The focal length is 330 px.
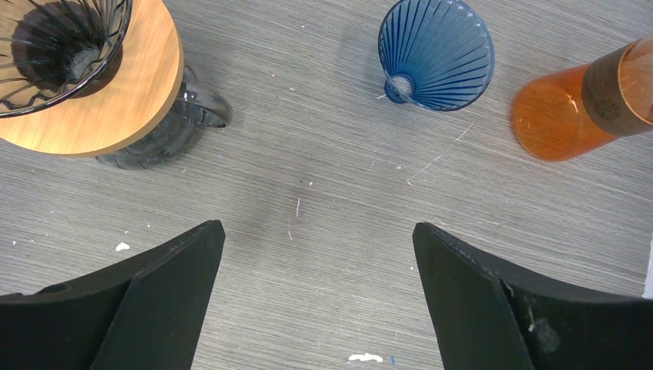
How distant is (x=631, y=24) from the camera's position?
14.93 inches

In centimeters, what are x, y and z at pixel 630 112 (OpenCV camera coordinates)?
(23.0, -5.7, 24.6)

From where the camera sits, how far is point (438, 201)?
32.6 cm

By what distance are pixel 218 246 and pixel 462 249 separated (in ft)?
0.328

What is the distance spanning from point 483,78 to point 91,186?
0.335m

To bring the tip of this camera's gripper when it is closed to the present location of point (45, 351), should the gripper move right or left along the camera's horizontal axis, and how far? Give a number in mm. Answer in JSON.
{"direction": "left", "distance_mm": 44}

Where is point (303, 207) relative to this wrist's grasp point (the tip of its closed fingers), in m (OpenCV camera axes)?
(-0.015, -0.001, 0.157)

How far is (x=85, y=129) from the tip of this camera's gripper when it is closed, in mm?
145

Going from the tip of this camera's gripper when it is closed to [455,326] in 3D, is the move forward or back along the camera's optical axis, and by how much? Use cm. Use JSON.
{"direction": "back", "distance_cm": 4.4}

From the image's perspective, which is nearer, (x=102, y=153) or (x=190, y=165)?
(x=102, y=153)

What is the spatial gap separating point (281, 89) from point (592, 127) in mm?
272

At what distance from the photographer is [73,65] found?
20.7 cm

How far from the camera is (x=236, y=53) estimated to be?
310mm

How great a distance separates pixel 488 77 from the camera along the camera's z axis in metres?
0.256

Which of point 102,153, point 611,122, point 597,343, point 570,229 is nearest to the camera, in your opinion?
point 597,343

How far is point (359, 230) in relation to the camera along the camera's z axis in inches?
12.29

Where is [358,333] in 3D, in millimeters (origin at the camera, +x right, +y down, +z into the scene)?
(33, 132, 303)

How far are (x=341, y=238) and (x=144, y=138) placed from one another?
181 millimetres

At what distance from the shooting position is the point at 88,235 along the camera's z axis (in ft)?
0.913

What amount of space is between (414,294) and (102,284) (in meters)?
0.286

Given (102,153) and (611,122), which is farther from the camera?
(611,122)

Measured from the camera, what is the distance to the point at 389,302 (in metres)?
0.310

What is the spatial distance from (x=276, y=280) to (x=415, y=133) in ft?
0.633

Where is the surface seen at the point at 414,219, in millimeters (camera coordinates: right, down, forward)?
(89, 29, 321)

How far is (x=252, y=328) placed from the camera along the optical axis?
11.44 inches

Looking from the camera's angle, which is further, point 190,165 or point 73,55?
point 190,165

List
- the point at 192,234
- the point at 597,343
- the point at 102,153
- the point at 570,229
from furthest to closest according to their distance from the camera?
the point at 570,229
the point at 102,153
the point at 192,234
the point at 597,343
